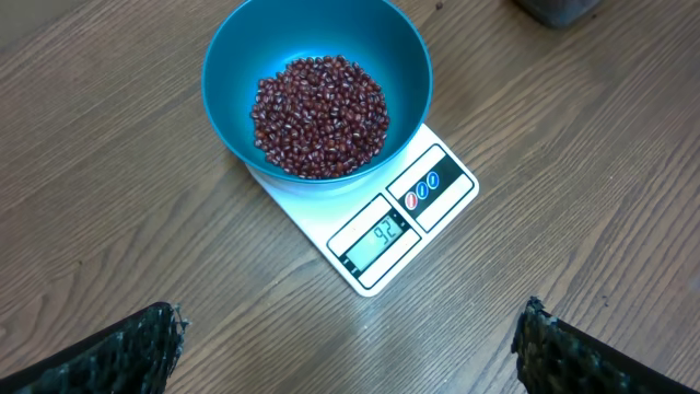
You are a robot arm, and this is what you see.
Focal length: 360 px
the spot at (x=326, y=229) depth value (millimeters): 307
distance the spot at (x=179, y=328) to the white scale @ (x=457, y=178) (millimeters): 278
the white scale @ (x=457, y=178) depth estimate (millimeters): 329
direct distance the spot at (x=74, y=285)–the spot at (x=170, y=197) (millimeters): 108
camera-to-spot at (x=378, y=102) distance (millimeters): 314
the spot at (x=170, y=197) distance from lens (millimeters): 331
